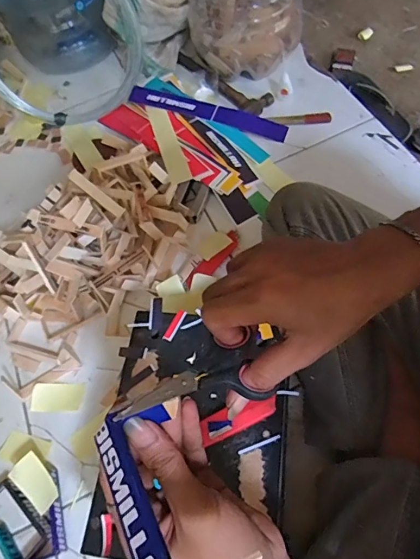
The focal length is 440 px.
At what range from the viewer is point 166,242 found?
76.5cm

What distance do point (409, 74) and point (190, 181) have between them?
0.680m

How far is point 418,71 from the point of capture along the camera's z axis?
106.0 centimetres

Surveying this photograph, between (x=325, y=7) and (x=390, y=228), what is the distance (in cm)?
121.6

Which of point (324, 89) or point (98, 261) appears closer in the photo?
point (98, 261)

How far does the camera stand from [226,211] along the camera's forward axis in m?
0.795

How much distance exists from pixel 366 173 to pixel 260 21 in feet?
1.216

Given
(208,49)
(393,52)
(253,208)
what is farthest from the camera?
(393,52)

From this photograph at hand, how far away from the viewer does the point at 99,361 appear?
2.327ft

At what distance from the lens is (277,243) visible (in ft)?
1.010

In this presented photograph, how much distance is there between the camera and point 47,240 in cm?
71.7

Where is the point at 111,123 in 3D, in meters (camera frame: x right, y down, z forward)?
(-0.212, -0.340, 0.940)

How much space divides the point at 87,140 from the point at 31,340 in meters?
0.435

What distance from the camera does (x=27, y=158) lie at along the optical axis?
0.935 m

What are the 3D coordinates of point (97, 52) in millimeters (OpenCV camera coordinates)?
(-262, -531, 1006)

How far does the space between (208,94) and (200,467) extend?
0.813m

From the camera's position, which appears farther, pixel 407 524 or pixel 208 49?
pixel 208 49

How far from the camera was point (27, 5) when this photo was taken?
0.921m

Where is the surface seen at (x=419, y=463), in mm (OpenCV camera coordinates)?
(237, 207, 494)

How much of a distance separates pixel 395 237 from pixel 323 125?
625mm

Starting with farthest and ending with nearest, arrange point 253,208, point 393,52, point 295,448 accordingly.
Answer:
point 393,52 → point 253,208 → point 295,448

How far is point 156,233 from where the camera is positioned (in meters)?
0.757

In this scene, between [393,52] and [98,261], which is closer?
[98,261]
